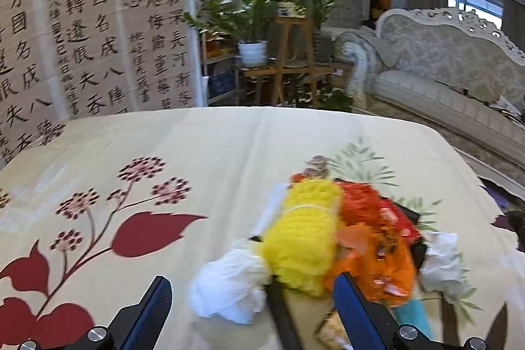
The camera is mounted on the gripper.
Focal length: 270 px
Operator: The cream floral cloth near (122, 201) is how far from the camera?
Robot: 24.8 cm.
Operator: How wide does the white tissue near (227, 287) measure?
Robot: 4.0 cm.
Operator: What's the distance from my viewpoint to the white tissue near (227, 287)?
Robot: 14.3 cm.
